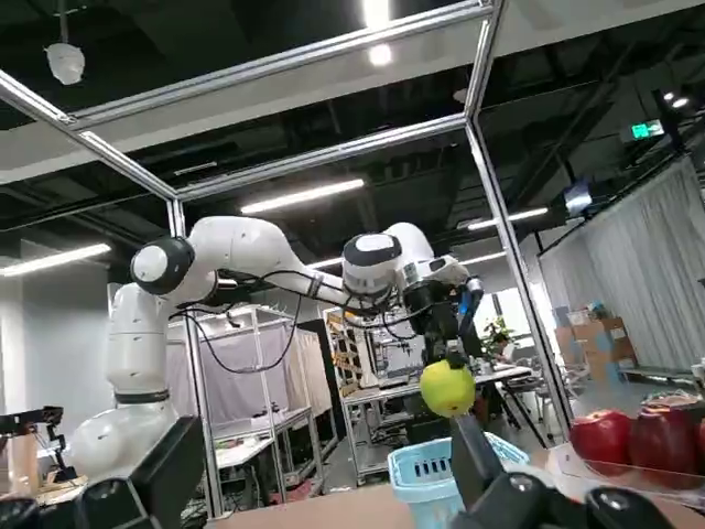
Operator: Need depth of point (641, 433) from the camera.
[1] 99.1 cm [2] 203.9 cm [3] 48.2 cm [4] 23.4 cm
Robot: [3] 48.2 cm
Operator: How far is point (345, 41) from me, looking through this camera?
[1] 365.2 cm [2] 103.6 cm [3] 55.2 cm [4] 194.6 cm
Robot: [2] 103.6 cm
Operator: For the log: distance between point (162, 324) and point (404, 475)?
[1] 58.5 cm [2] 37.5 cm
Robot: [1] 58.5 cm
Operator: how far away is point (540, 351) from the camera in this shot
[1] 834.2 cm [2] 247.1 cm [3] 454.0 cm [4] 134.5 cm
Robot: [4] 134.5 cm
